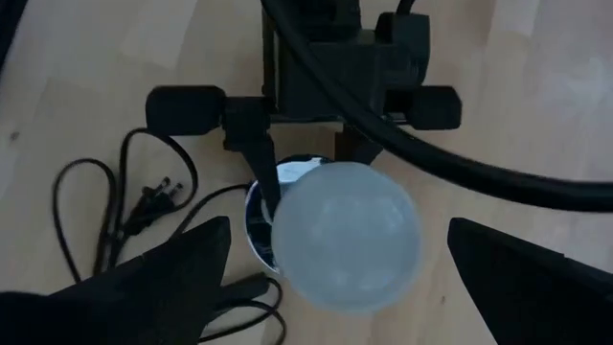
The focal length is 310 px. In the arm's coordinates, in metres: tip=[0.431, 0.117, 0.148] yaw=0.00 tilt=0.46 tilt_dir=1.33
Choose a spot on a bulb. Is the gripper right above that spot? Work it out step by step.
Bulb: pixel (345, 235)
Going straight down, the gripper lands at: (331, 224)
Gap right in the picture ≈ 0.006 m
Gap up in the picture ≈ -0.004 m
Picture right, in the arm's axes = (cos(yaw), sin(yaw)) = (cos(0.00), sin(0.00)) = (1.000, 0.000)
Picture up, in the arm's axes = (-sin(yaw), cos(yaw)) = (0.000, 1.000)
Move = gap right × picture right + gap up × picture up = 0.006 × (1.000, 0.000) + (-0.004) × (0.000, 1.000) = (0.006, -0.004) m
New position = tip + move = (0.431, 0.117) + (0.006, -0.004) = (0.437, 0.113) m
Length of the move = √(0.006² + (-0.004)²) = 0.007 m
Lined up (within 0.02 m)? 0.007 < 0.02, so yes
